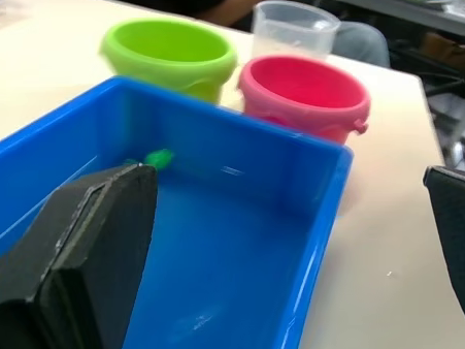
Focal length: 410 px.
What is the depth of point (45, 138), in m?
0.250
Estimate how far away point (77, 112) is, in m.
0.270
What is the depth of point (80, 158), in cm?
29.0
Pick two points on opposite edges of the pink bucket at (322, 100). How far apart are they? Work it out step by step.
Physical span ≈ 11.7 cm
Opposite edges: (240, 75), (369, 114)
Apparent span = √((369 - 240)² + (114 - 75)²) = 135 px
